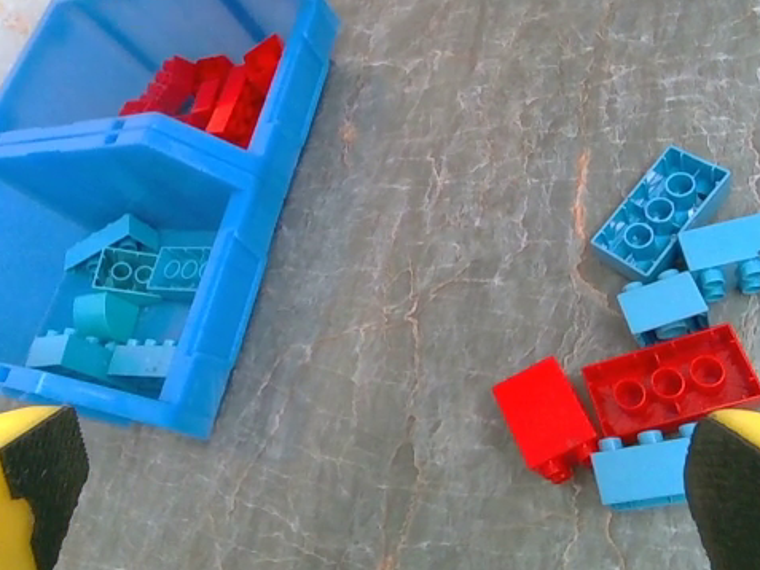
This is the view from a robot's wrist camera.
Input: If I put my fingers on the left side of the smaller red brick at (545, 416), from the camera's view, are they between the smaller red brick at (545, 416) and the larger red brick at (673, 379)?
Output: no
Input: Of two statements, 'the blue bin at (260, 249) is left of the centre' and 'the blue bin at (260, 249) is right of the centre', which is true, the second or the first?
Output: the first
Input: Turning the picture 90 degrees anticlockwise into portrait, which half would hold the larger red brick at (673, 379), the bottom or top?
Output: top
Input: If this photo were flipped vertically, which side of the loose legos would the smaller red brick at (545, 416) appear on, left or right?
Output: left
